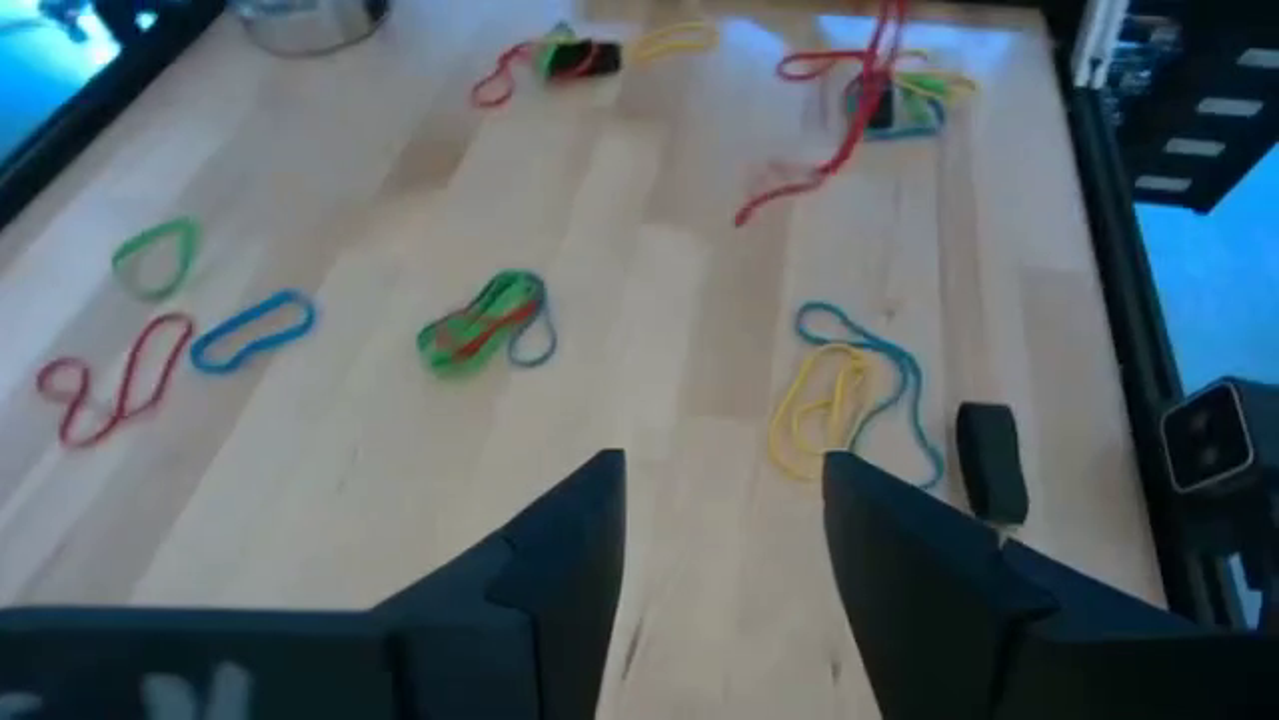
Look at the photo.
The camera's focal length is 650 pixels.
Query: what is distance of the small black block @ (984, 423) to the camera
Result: approx. 32.1 centimeters
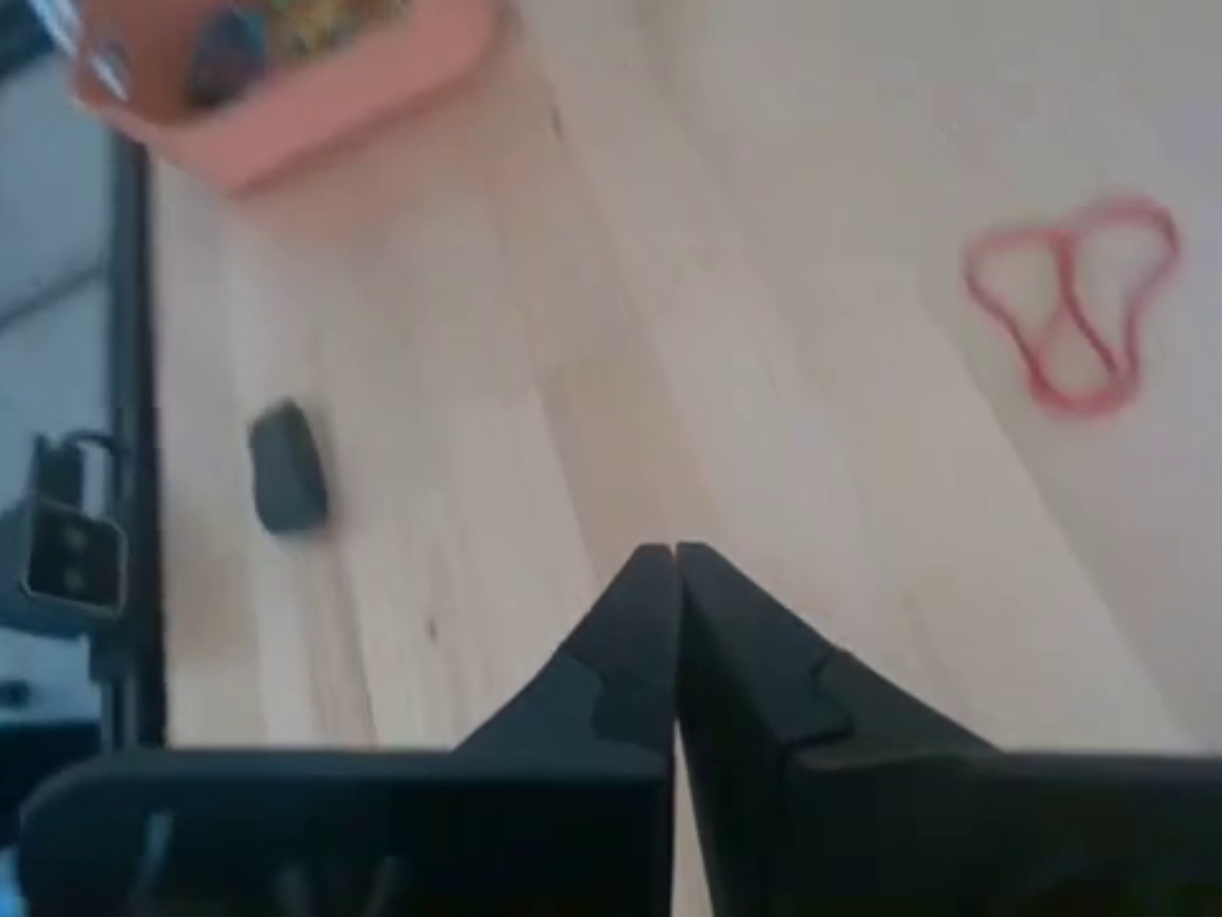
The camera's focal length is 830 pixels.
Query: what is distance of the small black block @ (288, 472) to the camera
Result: approx. 33.4 centimeters
